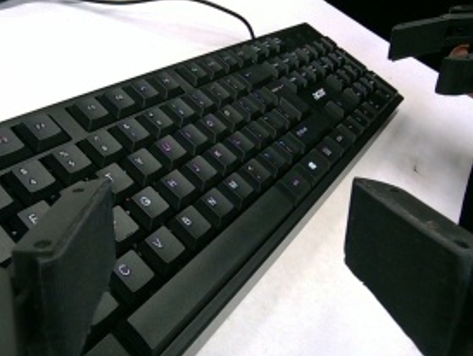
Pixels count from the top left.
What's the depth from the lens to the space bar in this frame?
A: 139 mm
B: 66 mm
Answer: A
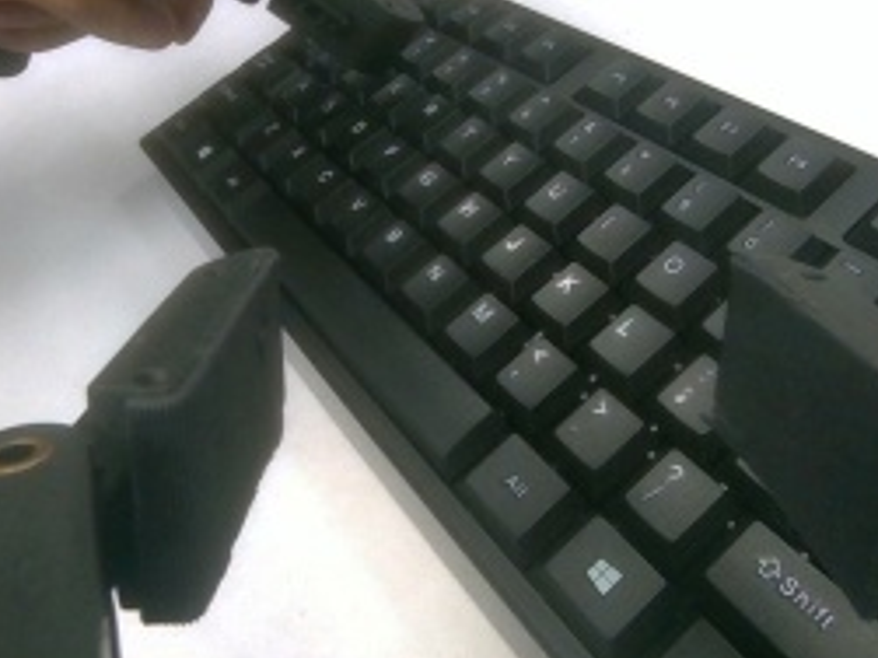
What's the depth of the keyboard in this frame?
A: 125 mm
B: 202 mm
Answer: B
